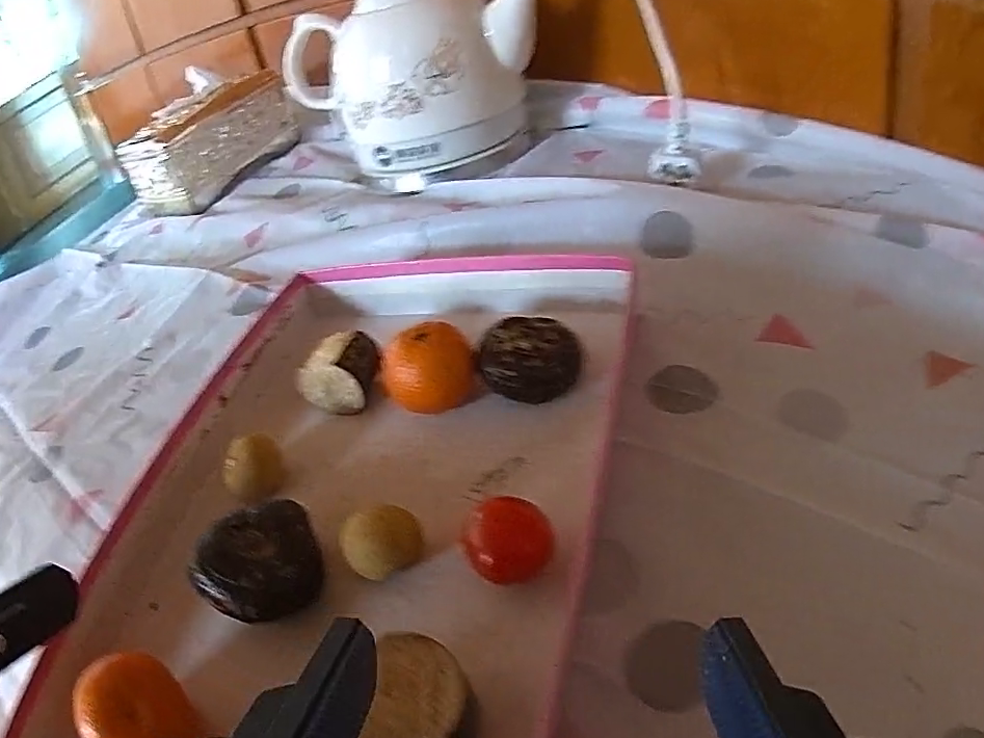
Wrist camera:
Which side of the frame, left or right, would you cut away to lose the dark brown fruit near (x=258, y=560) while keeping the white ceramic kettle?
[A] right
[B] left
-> B
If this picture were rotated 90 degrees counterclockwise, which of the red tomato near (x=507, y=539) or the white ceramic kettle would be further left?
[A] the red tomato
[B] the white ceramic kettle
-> B
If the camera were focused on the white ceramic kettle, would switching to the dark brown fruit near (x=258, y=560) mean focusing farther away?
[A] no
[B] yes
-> A
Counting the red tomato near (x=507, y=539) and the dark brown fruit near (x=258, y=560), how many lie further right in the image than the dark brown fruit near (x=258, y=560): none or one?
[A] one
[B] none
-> A
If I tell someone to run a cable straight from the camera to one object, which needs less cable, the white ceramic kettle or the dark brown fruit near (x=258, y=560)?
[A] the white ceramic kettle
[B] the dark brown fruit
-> B
